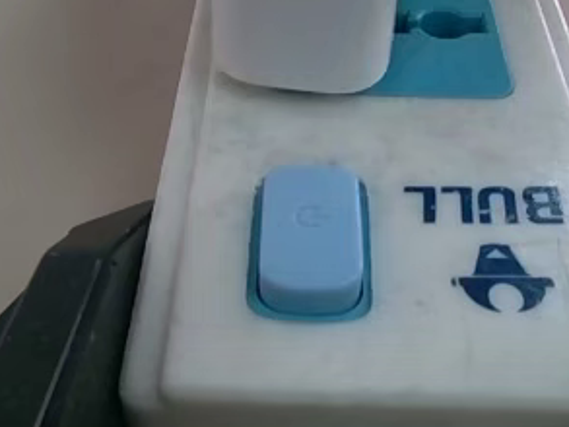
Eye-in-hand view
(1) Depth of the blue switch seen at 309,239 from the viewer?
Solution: approx. 8.4 cm
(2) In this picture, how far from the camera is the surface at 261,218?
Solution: approx. 8.7 cm
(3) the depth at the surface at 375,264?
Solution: approx. 8.6 cm
